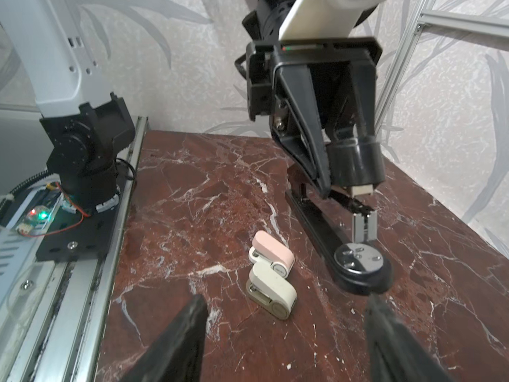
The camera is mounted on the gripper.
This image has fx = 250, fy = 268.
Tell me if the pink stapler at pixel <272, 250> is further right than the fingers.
No
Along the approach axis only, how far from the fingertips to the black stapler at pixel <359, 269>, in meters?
Around 0.04 m forward.
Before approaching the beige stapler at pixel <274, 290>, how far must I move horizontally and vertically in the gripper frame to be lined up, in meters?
Shift 0.01 m left and 0.17 m down.
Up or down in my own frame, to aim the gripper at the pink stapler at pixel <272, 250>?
Shift down.
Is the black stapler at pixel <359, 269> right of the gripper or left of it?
Right, that's it.
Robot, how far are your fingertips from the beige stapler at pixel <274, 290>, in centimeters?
About 22 cm straight-line.
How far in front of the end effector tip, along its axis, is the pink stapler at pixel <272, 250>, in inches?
About 8 in along the axis.
